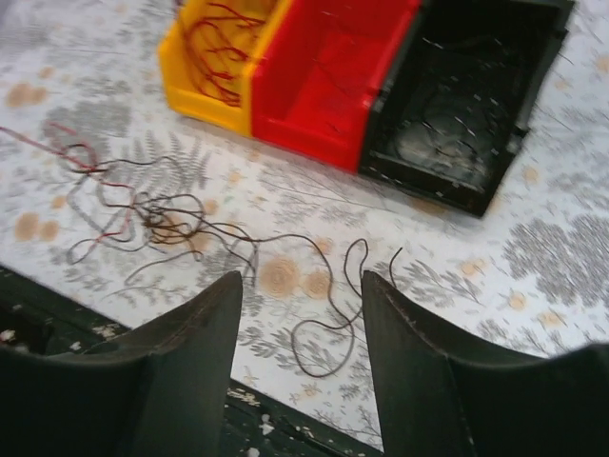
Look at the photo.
- The spot at [331, 15] farther than the spot at [432, 281] by? Answer in inches.
= 2.8
- At what distance from the camera does the spot at [413, 390] appear? Answer in inches.
= 3.2
- Okay, the spot at [461, 295] versus the spot at [140, 171]: which one's closer to the camera?
= spot at [461, 295]
- Based on this photo, what's the distance between the spot at [140, 171] and the spot at [584, 298]? Answer in inches.
= 18.9
